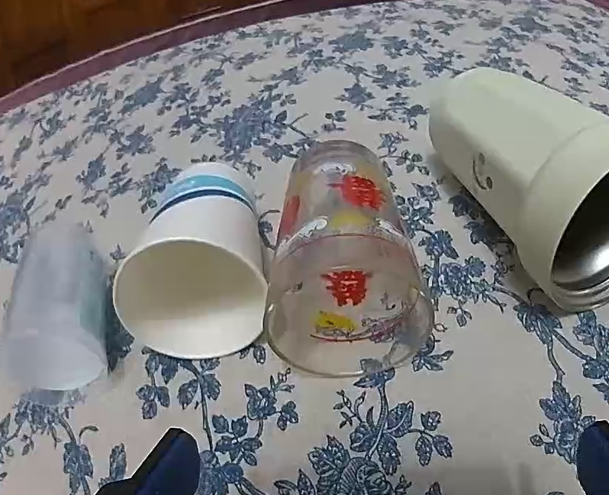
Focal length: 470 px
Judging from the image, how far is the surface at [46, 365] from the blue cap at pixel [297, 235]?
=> I can't answer that: there isn't a blue cap in the photo.
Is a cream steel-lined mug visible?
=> Yes
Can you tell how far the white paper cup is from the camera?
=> Around 19 cm
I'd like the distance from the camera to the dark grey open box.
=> I don't see the dark grey open box anywhere in the frame.
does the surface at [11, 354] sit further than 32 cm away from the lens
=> No
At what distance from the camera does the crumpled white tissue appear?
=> The camera can't see the crumpled white tissue from here.
